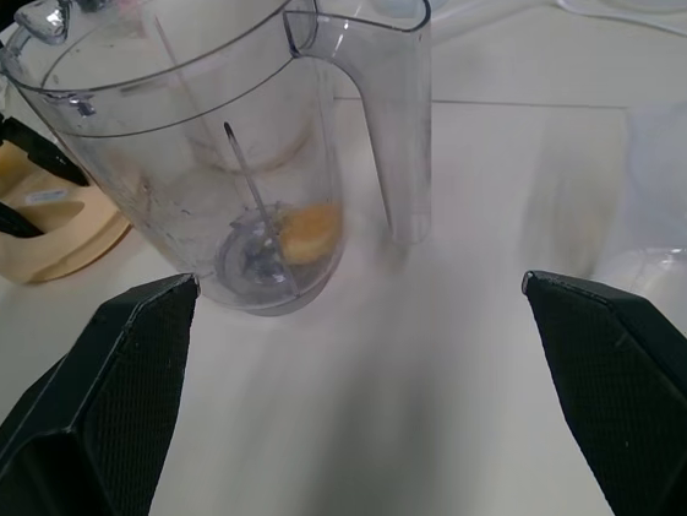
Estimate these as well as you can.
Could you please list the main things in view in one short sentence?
A clear pitcher with a handle, a yellowish-orange item, a tan object with black parts, and two dark gripper fingers are in view.
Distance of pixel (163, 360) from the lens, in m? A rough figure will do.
0.08
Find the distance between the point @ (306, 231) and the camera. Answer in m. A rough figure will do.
0.26
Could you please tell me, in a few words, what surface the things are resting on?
A white, flat surface.
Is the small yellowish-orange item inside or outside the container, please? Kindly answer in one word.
Inside
